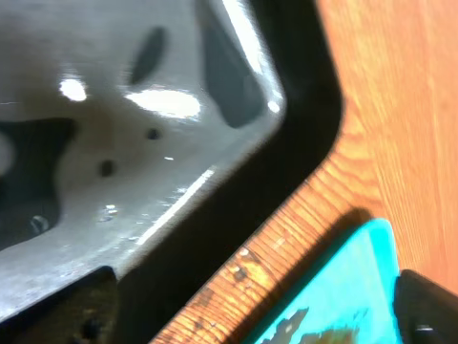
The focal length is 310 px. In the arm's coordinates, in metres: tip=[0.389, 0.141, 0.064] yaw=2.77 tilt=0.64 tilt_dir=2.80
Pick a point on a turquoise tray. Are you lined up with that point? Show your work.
Turquoise tray: at (350, 288)
Going straight down, the gripper lands at: (166, 195)
Offset right in the image ≈ 0.179 m
Offset up in the image ≈ -0.170 m
Image right, in the arm's axes = (cos(yaw), sin(yaw)) = (cos(2.77), sin(2.77)) = (-0.932, 0.363)
Image up, in the arm's axes = (-sin(yaw), cos(yaw)) = (-0.363, -0.932)
Move = offset right × image right + offset up × image up = 0.179 × (-0.932, 0.363) + (-0.170) × (-0.363, -0.932) = (-0.105, 0.223) m
New position = tip + move = (0.389, 0.141) + (-0.105, 0.223) = (0.284, 0.364) m
Length of the move = √((-0.105)² + 0.223²) = 0.246 m
Lined up (within 0.02 m)? 0.246 ≥ 0.02, so no
